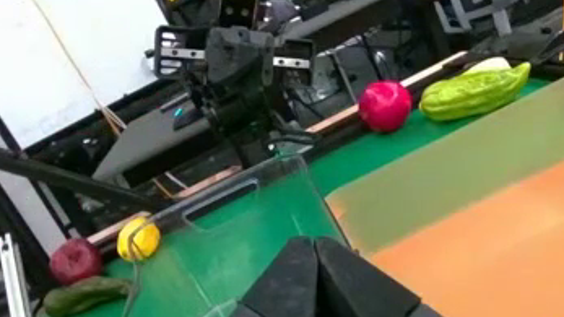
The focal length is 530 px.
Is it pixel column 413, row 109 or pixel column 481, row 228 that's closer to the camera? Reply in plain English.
Out of pixel column 413, row 109 and pixel column 481, row 228, closest to the camera is pixel column 481, row 228.
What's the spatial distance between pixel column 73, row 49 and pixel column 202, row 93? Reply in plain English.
A straight line from pixel column 73, row 49 to pixel column 202, row 93 would be 2801 millimeters long.
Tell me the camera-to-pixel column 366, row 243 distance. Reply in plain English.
In this image, the depth of pixel column 366, row 243 is roughly 452 millimeters.
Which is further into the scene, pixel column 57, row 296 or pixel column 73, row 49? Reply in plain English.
For pixel column 57, row 296 versus pixel column 73, row 49, the deeper object is pixel column 73, row 49.
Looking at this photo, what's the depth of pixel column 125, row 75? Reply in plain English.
The camera is separated from pixel column 125, row 75 by 3296 millimeters.
